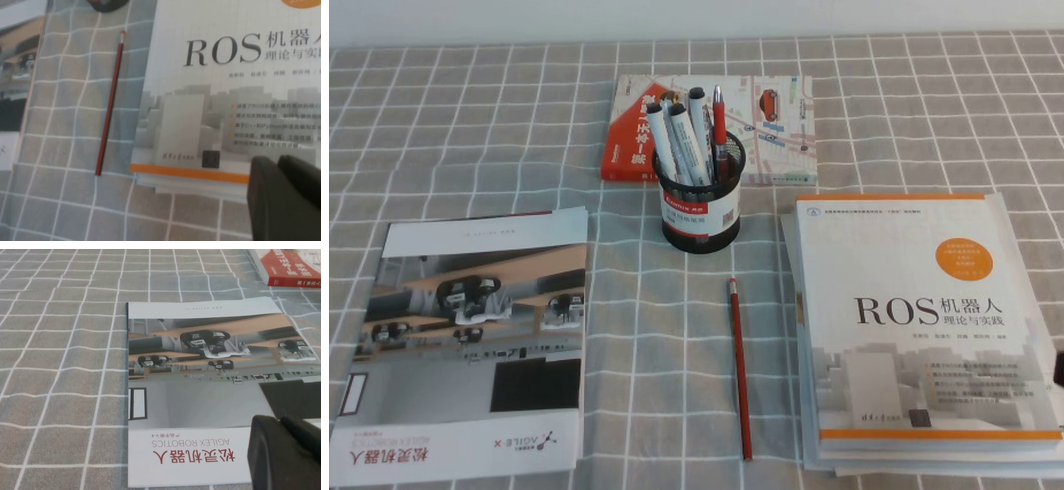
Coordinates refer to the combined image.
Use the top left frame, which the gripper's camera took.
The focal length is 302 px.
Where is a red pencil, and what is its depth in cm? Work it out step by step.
Location: (111, 103)
Endpoints: (97, 175), (124, 30)
Apparent span = √((124 − 97)² + (175 − 30)²) = 147 px
Physical span ≈ 19.0 cm
Depth = focal length × physical span / apparent span = 302 × 19.0 / 147 = 39.0 cm
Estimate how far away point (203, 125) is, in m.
0.270
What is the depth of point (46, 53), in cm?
45.0
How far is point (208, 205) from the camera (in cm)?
28.6
